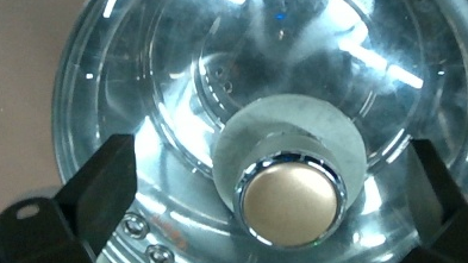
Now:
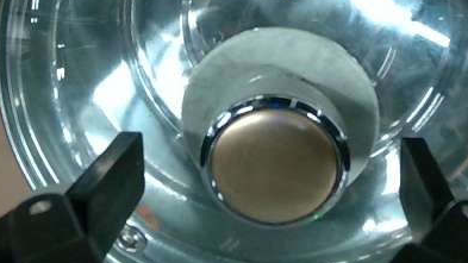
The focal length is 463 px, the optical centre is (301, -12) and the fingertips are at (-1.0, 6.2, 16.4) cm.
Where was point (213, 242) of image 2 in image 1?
[235, 261]
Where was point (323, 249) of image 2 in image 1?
out of view
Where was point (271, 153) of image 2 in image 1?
[288, 195]
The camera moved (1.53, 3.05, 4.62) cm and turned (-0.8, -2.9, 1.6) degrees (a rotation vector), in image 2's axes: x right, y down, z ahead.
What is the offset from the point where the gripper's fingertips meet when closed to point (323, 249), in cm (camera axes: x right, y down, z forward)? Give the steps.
Match in image 1: out of view, so can't triangulate
Depth by eye ≈ 18.7 cm
Right of the camera = (x - centre x) * depth / focal length = (323 - 301) * 18.7 / 463 = 0.9 cm
Down from the camera = (y - centre y) * depth / focal length = (249 - (-12)) * 18.7 / 463 = 10.5 cm
From the fingertips = (right, down, depth) - fingertips = (0.9, 10.5, 18.7) - (-1.0, 6.2, 16.4) = (1.9, 4.3, 2.3) cm
Would the fingertips close on that exact spot? no
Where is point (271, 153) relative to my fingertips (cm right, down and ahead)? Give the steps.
Match in image 1: (288, 195)
Lens distortion: small
Corrected for the turn = (288, 195) rotated by (0.8, 2.9, -1.6) degrees = (317, 187)
Shift in x = 317 - 271 = 46 px
Pixels from centre = 317 - 301 = 16 px
Depth = (focal length * move right - pixels from centre * move ahead) / shift = (463 * 1.53 - 16 * 4.62) / 46 = (708.39 - 73.92) / 46 = 634.47 / 46 = 13.8 cm
Right of the camera = (x - centre x) * depth / focal length = (271 - 301) * 13.8 / 463 = -0.9 cm
Down from the camera = (y - centre y) * depth / focal length = (153 - (-12)) * 13.8 / 463 = 4.9 cm
From the fingertips = (right, down, depth) - fingertips = (-0.9, 4.9, 13.8) - (-1.0, 6.2, 16.4) = (0.1, -1.3, -2.6) cm
Would the fingertips close on that exact spot? maybe
